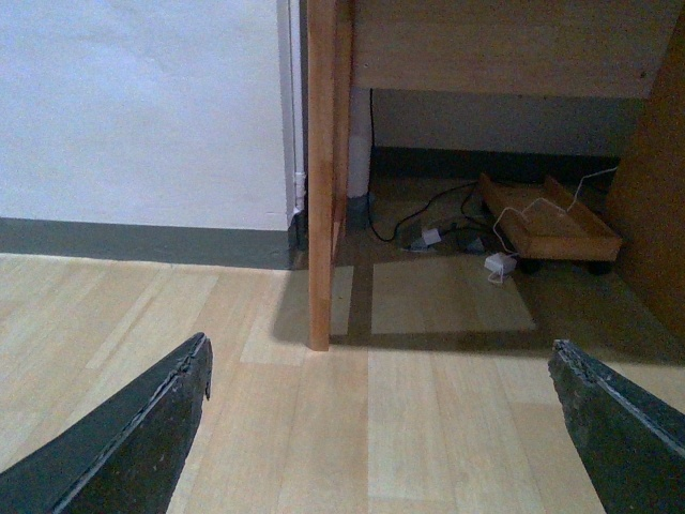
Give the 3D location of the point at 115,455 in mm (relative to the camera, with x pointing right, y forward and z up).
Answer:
(-35, 65, -30)

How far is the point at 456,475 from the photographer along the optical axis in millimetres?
609

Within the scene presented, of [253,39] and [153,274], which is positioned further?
[153,274]

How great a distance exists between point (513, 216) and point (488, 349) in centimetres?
51.4

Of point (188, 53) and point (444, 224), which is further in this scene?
point (444, 224)

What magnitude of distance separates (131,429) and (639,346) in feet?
3.43

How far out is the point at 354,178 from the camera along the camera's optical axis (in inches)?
51.18

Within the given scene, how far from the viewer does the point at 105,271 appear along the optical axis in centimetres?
106.7

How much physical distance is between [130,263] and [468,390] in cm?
88.7

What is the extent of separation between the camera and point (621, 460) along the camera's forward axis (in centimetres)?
7.9

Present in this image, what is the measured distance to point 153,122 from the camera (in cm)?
96.0

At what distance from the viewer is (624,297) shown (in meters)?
1.03

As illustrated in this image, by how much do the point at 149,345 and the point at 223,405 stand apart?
0.23 meters

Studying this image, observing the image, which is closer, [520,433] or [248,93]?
[520,433]

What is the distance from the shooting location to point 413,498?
57.9 centimetres

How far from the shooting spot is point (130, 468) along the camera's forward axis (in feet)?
0.23

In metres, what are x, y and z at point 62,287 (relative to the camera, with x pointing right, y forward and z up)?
(-0.659, 0.998, -0.058)

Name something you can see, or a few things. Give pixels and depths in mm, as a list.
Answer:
- wheeled stand (548, 224): 1232 mm
